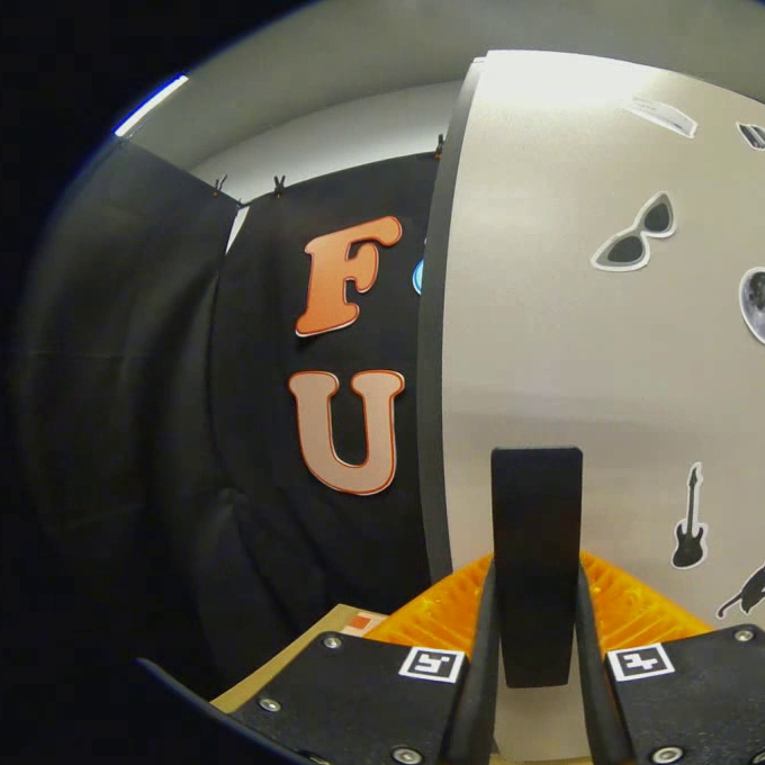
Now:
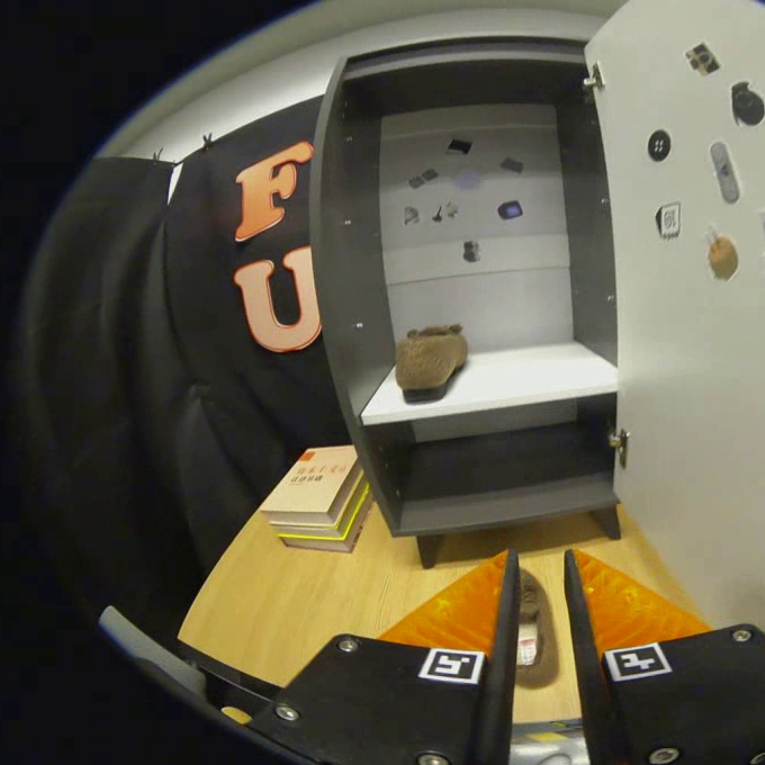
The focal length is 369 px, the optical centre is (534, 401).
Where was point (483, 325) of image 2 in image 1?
hidden
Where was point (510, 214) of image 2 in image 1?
hidden
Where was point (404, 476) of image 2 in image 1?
hidden
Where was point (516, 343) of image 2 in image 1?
hidden
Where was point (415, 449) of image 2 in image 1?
hidden
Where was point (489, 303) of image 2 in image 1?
hidden
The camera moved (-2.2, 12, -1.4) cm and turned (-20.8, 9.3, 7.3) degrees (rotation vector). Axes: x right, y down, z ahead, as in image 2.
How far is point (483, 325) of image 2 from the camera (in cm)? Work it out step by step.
Same point in image 1: hidden, so can't triangulate
Depth ≈ 66.9 cm
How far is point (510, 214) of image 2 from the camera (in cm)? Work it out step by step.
Same point in image 1: hidden, so can't triangulate
Depth ≈ 60.2 cm
